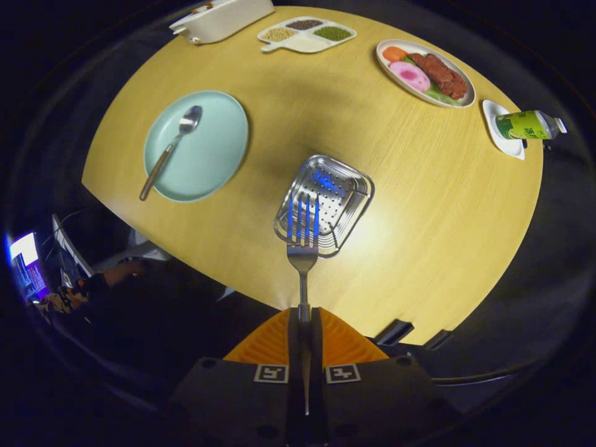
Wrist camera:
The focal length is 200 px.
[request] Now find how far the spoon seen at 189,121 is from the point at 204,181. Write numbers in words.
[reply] one hundred twenty-seven millimetres
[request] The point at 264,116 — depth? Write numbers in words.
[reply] two hundred seventy-one millimetres
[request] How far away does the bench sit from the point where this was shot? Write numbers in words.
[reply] not found
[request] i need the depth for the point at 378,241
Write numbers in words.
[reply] two hundred ninety-two millimetres
